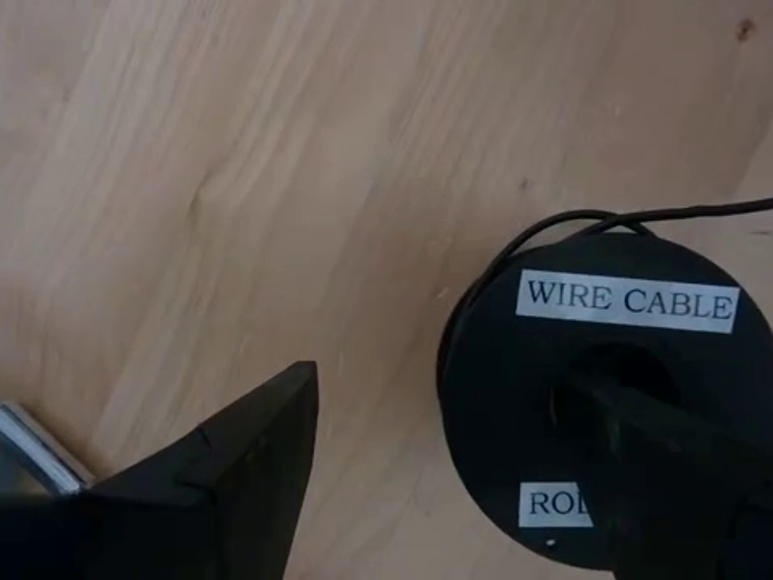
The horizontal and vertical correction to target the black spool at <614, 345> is 34 mm to the right and 11 mm up.
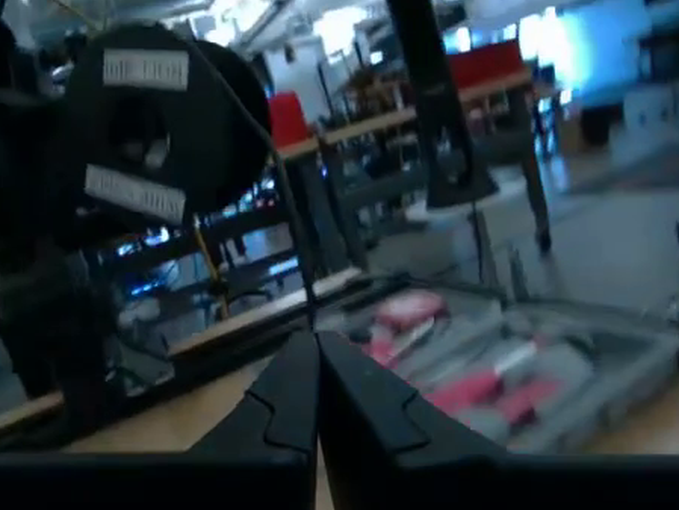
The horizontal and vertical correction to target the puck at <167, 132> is 45 mm to the left and 40 mm up.
